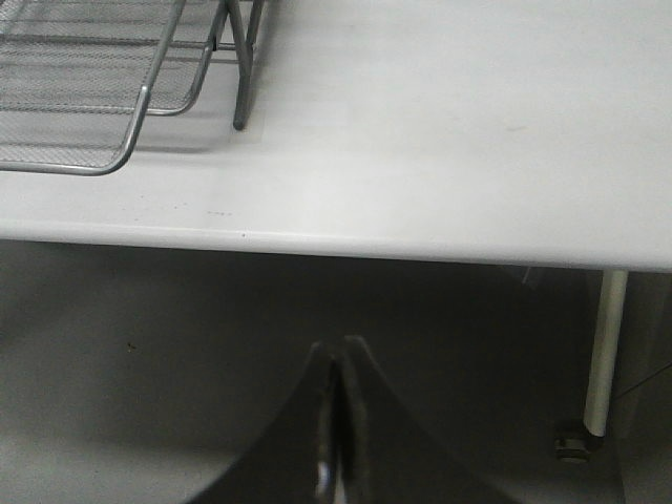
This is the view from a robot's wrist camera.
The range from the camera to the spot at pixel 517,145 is 44.5 centimetres.
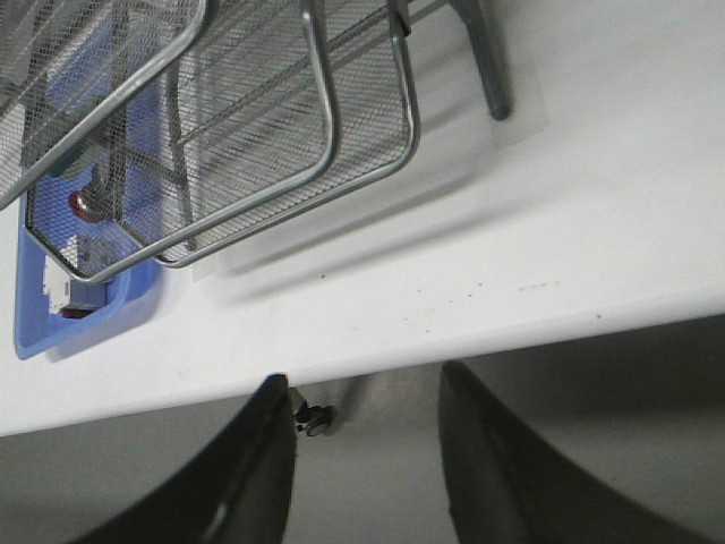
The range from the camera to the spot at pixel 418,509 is 120.1 centimetres.
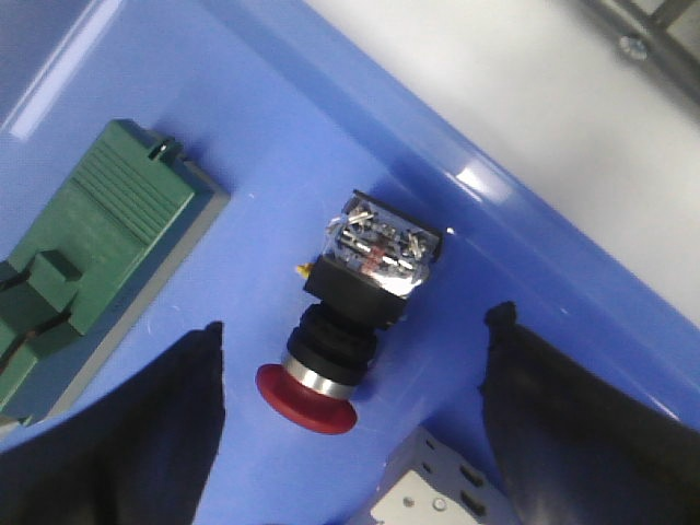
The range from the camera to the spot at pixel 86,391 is 23.4 centimetres.
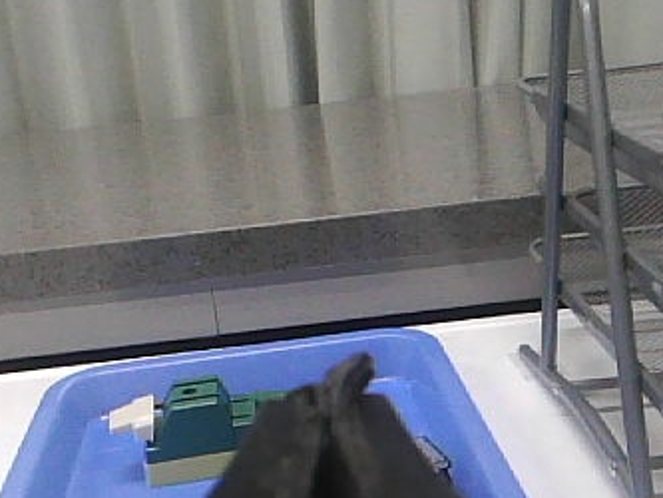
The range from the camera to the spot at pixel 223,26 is 130.3 centimetres.
